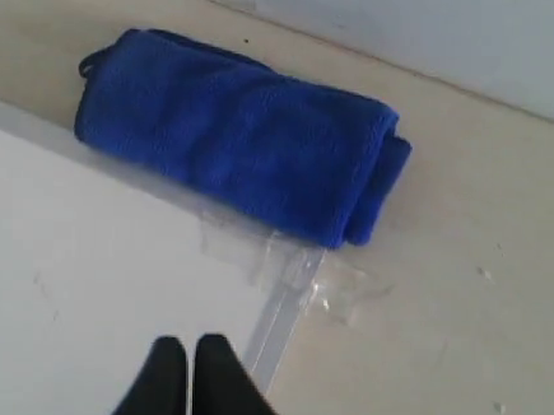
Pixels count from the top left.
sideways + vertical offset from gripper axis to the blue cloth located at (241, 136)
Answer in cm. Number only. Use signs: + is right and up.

[2.4, 0.5]

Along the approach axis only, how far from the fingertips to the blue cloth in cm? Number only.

17.7

